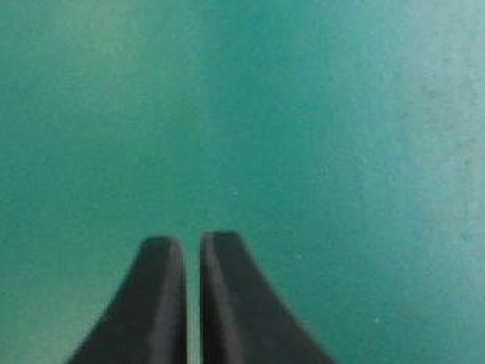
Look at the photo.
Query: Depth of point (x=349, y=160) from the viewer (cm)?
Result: approximately 34 cm
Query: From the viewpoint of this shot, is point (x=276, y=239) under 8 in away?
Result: no
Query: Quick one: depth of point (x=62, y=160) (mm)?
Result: approximately 373 mm
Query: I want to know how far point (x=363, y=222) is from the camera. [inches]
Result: approximately 13 in
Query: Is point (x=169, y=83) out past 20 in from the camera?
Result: no
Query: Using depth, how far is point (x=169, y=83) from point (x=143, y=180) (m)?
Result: approximately 0.05 m
